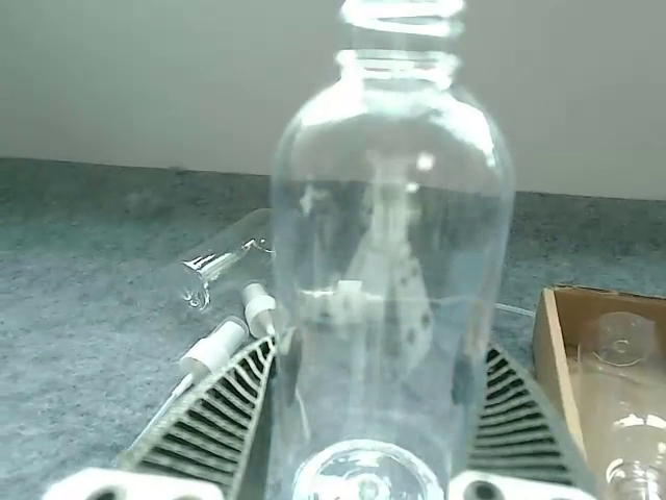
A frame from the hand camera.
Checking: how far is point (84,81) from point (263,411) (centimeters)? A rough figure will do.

around 47 centimeters

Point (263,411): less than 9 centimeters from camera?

no

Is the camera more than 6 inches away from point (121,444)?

yes

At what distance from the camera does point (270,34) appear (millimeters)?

around 421 millimeters

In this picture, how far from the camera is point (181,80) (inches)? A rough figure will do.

around 18 inches

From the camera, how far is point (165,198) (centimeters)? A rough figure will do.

around 46 centimeters

